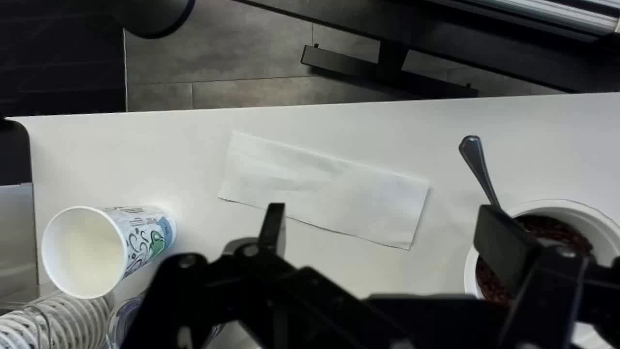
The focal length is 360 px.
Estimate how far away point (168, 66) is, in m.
1.297
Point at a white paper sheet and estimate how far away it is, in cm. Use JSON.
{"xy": [330, 190], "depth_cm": 40.3}
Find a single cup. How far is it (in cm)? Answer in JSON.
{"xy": [108, 249], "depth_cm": 40.3}
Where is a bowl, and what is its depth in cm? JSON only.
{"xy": [598, 232], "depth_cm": 32.4}
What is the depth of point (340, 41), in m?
1.191
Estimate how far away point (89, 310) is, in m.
0.426
